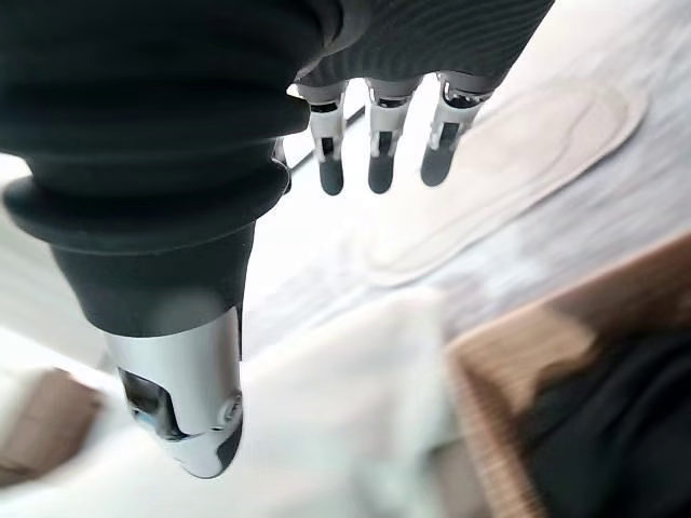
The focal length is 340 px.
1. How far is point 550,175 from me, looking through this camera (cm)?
The camera is 73.5 cm from point 550,175.
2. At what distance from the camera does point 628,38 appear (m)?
Approximately 0.802 m.
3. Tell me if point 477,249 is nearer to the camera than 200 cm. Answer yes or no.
Yes.
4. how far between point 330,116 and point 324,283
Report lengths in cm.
That's roughly 95.5 cm.
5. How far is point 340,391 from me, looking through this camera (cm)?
Looks like 32.6 cm.
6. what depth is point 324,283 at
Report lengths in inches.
It's roughly 42.4 in from the lens.
